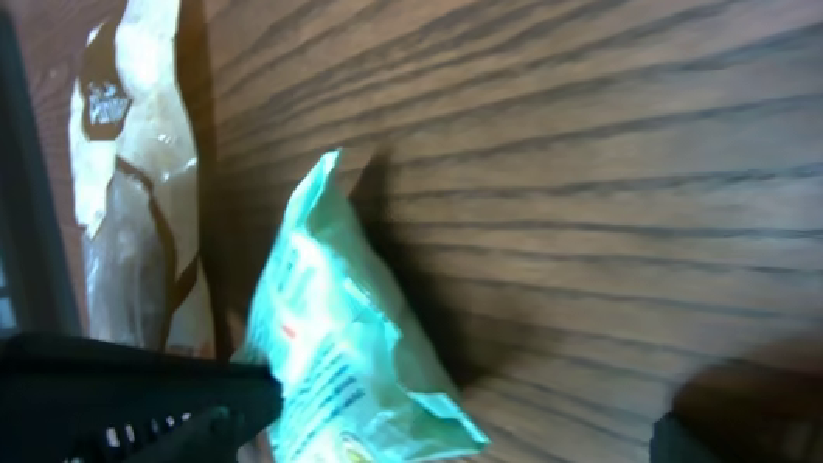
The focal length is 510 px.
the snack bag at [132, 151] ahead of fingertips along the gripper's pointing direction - 134 mm
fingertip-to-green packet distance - 27 mm
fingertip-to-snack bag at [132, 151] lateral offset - 137 mm to the left
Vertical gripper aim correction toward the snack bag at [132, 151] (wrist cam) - Up
